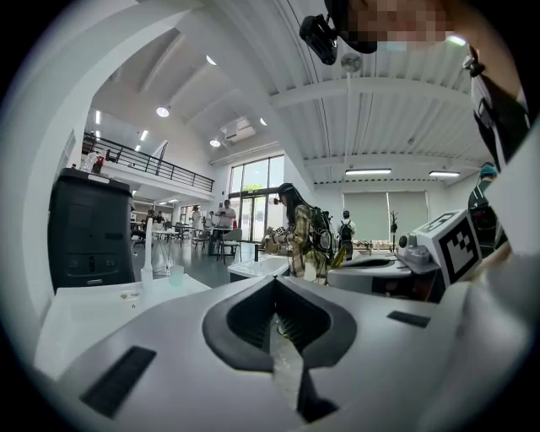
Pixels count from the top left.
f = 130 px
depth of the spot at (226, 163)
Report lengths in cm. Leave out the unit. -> 644.8
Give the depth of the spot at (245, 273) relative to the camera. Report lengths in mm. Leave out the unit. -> 901
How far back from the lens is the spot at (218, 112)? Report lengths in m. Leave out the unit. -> 4.095
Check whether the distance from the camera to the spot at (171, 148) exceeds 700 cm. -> No.
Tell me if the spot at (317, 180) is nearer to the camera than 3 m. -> No.
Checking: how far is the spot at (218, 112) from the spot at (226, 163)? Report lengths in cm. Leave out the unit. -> 271.1
